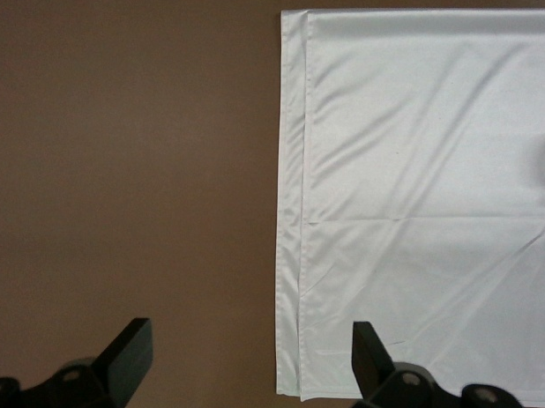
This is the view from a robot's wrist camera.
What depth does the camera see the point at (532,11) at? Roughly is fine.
Roughly 21 inches.
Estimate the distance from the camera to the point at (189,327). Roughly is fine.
It's roughly 25 inches from the lens.
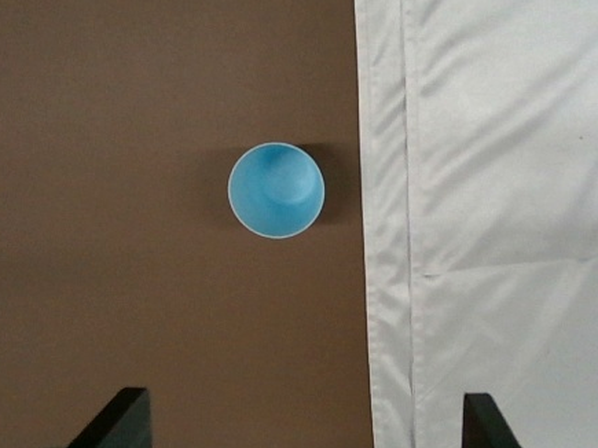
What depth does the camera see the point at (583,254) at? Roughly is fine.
Roughly 19 inches.
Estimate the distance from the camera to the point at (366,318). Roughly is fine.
It's roughly 21 inches from the lens.
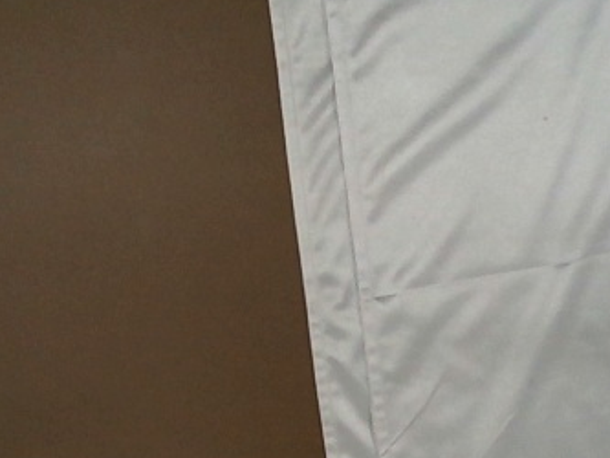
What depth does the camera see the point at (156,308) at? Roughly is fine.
Roughly 23 inches.
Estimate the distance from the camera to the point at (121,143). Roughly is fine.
It's roughly 23 inches from the lens.
